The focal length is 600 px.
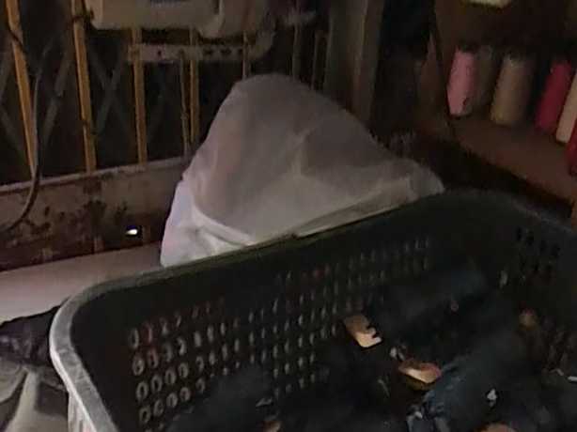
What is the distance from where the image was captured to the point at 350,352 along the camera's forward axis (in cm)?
67.9

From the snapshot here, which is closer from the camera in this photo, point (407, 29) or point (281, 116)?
point (281, 116)

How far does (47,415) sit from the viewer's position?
0.652 metres

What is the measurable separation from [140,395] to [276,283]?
0.175 m

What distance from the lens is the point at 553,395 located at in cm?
60.0

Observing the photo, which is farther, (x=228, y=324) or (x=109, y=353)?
(x=228, y=324)

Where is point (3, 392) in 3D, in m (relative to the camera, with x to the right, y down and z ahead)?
(-0.307, 0.190, 0.650)

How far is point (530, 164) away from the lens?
952 mm

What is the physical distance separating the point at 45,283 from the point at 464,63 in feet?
2.725

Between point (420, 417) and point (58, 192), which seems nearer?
point (420, 417)

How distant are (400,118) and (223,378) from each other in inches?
24.09

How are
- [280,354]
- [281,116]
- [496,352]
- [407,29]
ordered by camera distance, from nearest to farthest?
[496,352] < [280,354] < [281,116] < [407,29]

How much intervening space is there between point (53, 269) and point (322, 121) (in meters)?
0.609

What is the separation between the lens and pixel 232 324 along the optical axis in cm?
61.9

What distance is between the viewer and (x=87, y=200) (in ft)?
2.991

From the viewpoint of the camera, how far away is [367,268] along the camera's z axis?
714 mm

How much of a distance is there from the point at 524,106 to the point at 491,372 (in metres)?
0.500

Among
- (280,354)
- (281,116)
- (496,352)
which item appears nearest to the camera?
(496,352)

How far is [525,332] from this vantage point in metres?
0.644

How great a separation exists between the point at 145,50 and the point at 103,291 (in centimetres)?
44.6

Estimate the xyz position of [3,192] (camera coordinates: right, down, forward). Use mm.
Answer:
(-392, -32, 829)

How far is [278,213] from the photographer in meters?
0.775

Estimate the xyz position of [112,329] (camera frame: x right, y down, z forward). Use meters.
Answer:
(-0.156, 0.100, 0.533)
